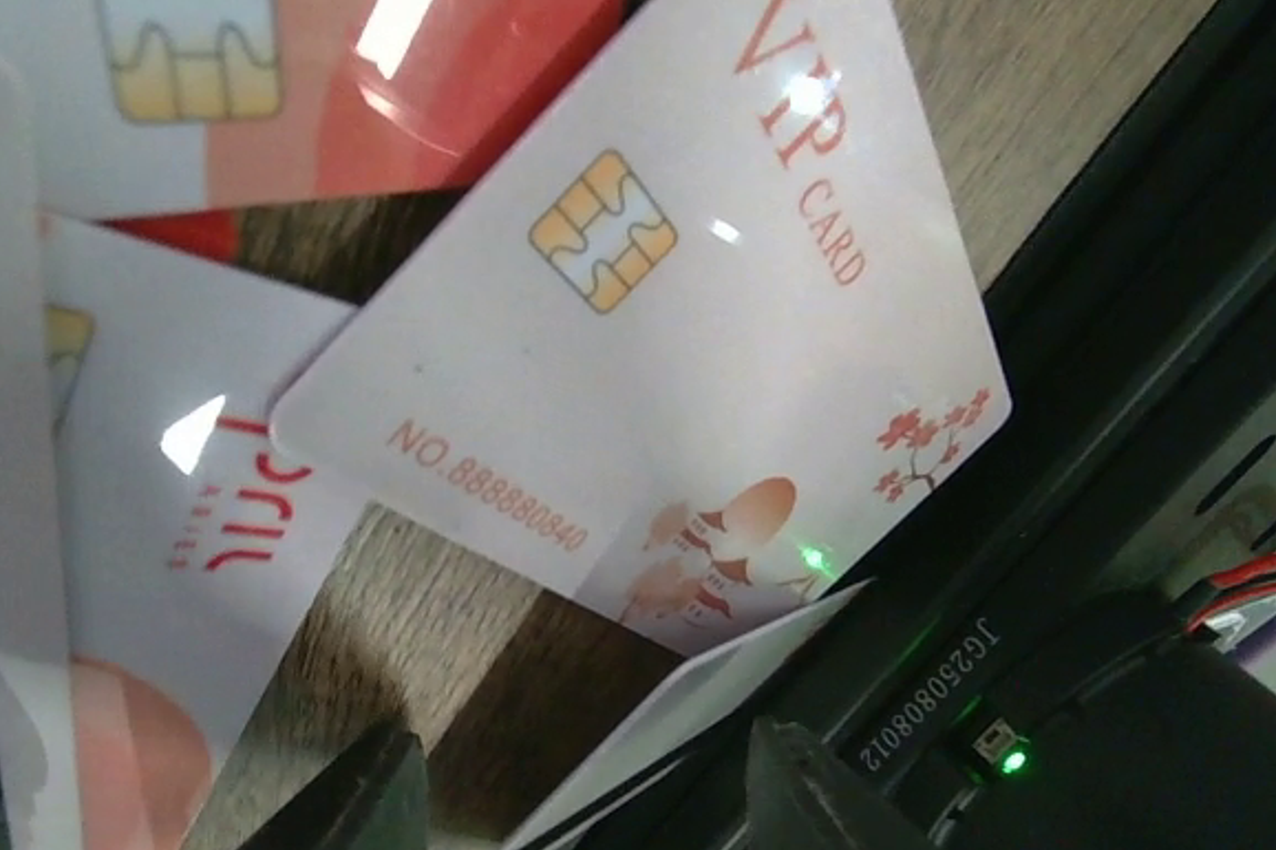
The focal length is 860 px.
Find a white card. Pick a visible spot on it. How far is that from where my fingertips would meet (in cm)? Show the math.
Where the fingertips would meet: at (588, 779), depth ~ 9.5 cm
White card: at (683, 356), depth ~ 7.8 cm
Ahead = object depth - fingertip depth = 7.8 - 9.5 = -1.7 cm
Right of the fingertips ~ 0.8 cm
Down from the fingertips ~ -4.4 cm
Total distance = sqrt(ahead**2 + right**2 + down**2) = sqrt((-1.7)**2 + 0.8**2 + (-4.4)**2) = 4.8 cm
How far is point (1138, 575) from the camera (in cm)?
15.1
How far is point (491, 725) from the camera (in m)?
0.104
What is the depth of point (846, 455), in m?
0.102
